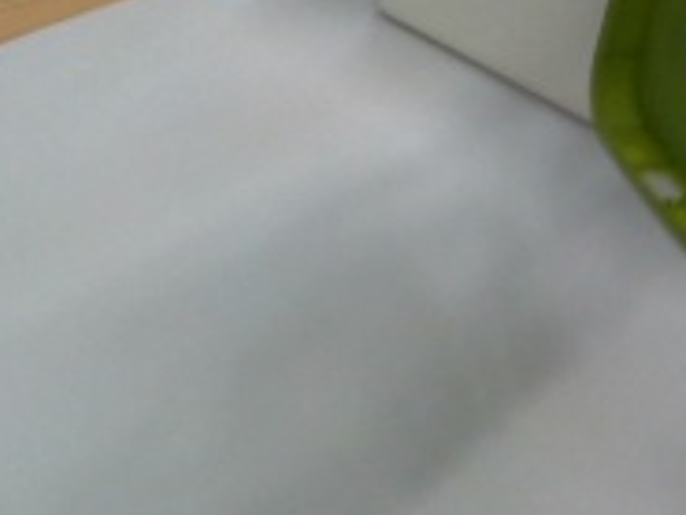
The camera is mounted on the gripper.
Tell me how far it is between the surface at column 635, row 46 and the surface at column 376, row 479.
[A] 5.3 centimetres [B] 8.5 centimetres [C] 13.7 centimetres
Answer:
[C]
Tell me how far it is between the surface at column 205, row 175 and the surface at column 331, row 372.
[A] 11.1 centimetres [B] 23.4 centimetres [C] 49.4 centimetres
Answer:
[A]
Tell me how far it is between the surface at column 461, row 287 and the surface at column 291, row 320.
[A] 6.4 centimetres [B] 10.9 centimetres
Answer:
[A]
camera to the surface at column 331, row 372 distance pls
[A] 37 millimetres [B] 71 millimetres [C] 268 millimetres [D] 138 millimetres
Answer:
[C]
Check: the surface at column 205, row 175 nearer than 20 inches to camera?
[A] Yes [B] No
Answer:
[A]
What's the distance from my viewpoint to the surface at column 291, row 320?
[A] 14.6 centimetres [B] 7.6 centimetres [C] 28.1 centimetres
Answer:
[C]
